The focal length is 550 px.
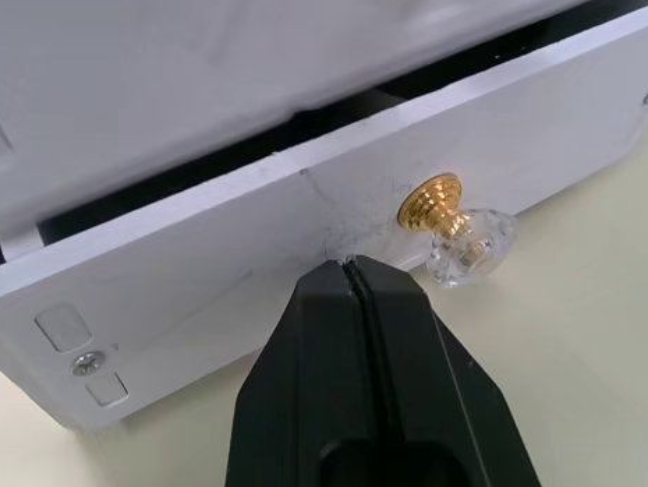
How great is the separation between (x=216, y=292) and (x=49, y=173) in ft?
0.112

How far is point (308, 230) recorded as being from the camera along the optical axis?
0.087 metres

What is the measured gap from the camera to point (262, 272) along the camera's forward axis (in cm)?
8.9

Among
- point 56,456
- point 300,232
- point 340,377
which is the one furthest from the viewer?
point 56,456

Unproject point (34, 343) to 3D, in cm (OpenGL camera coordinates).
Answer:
(-4.2, -1.5, -7.9)

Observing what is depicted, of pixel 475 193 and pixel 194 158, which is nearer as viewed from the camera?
pixel 194 158

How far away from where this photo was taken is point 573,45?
91 mm

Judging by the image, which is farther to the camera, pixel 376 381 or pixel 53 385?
pixel 53 385

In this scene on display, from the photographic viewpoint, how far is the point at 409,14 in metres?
0.077

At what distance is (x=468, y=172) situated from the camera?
9.9 centimetres

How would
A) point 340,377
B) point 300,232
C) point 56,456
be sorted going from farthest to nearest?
point 56,456
point 300,232
point 340,377

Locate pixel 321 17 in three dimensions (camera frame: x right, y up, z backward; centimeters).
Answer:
(0.0, 2.9, -6.9)

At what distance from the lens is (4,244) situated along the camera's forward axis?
0.067 m

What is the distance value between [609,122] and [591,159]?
13 mm

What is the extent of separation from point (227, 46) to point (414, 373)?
4.4 centimetres

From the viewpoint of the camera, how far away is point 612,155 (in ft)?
0.432

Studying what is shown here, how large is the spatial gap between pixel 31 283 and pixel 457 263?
0.223 ft

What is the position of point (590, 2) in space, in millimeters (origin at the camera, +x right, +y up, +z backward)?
(52, 47, -106)

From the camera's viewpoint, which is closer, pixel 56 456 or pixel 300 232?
pixel 300 232

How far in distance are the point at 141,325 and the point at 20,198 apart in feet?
0.104

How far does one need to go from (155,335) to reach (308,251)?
2.9 cm

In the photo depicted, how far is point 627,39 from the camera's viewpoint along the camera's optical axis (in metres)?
0.094

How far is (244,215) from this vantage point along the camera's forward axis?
7.7cm
